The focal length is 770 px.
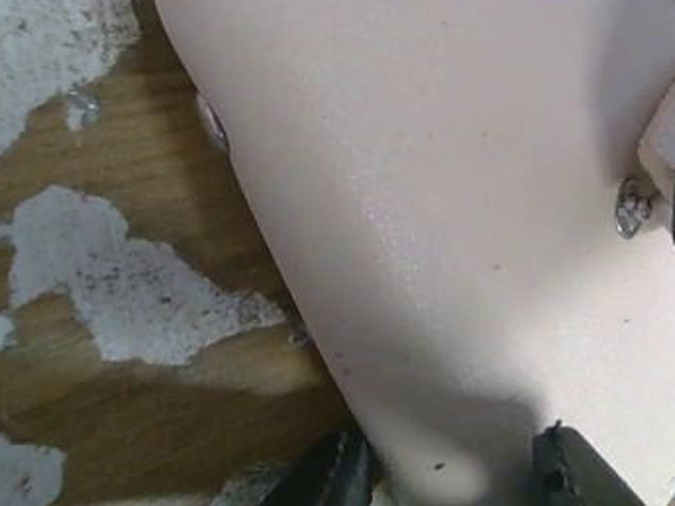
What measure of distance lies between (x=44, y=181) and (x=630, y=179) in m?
0.070

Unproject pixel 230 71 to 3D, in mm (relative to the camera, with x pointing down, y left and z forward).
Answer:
(-16, 9, 68)

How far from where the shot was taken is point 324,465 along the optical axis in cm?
8.2

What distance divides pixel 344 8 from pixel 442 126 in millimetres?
16

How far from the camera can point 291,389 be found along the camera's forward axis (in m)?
0.094

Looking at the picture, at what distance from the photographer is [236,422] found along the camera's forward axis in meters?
0.090

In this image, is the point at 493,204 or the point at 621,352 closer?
the point at 493,204

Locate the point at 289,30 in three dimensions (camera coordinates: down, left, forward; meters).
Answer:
(-0.019, 0.004, 0.067)

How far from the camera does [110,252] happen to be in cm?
7.8

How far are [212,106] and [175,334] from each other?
0.98 inches

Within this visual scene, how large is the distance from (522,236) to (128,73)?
0.149 feet

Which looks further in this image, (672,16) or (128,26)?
(672,16)

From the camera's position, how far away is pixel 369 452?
0.102 metres

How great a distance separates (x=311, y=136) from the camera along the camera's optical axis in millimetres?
71

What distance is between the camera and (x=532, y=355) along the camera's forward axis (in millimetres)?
92

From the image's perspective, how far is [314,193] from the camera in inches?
2.89

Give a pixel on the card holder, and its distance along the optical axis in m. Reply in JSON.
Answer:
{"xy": [446, 77], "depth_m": 0.077}
